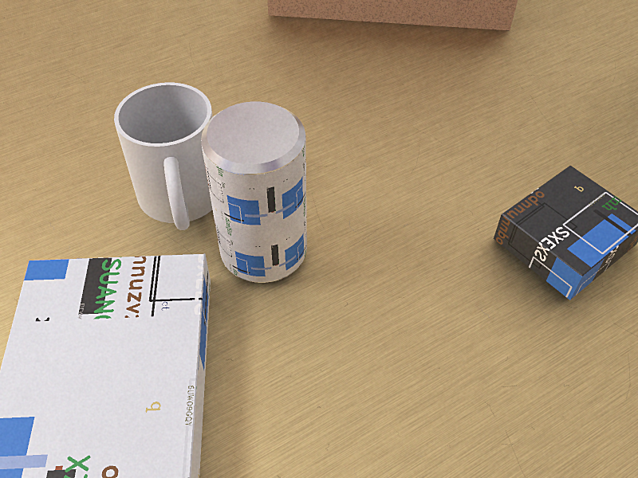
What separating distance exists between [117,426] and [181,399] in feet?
0.128

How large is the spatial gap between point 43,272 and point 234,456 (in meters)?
0.182

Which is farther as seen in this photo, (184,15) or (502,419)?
(184,15)

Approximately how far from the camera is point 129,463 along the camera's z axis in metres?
0.389

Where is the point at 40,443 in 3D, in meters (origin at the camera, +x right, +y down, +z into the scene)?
(-0.160, 0.118, 0.396)

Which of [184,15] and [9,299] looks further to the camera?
[184,15]

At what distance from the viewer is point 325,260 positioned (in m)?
0.522

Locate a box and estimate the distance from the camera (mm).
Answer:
[569,231], 502 mm

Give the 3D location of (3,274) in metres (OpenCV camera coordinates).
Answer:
(-0.235, 0.026, 0.512)

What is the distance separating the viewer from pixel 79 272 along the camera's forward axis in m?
0.472

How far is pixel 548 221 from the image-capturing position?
1.666 ft

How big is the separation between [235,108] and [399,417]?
0.226 m

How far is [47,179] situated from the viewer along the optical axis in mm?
573

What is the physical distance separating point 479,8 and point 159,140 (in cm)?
35.4

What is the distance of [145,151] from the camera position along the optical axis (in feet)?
1.591

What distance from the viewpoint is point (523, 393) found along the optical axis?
1.491 ft

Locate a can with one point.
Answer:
(257, 189)

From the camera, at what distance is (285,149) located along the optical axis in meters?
0.423

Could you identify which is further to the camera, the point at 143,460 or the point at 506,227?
the point at 506,227
